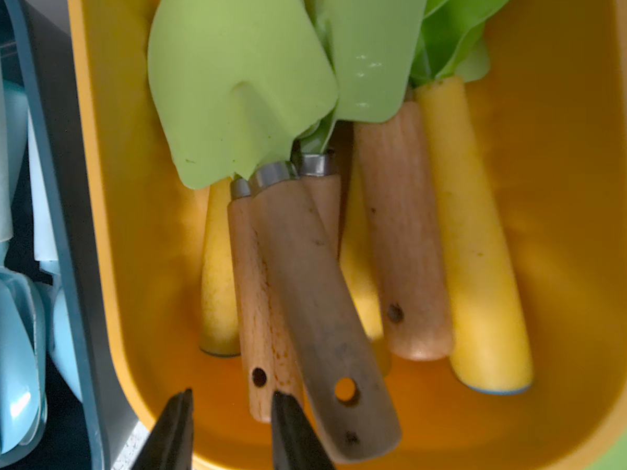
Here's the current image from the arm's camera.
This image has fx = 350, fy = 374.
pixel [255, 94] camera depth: 13.1cm
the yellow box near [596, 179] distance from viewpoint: 12.3cm
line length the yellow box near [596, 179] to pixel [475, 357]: 6.2cm
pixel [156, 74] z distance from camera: 13.3cm
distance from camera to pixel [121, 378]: 11.6cm
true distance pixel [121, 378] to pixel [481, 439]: 12.3cm
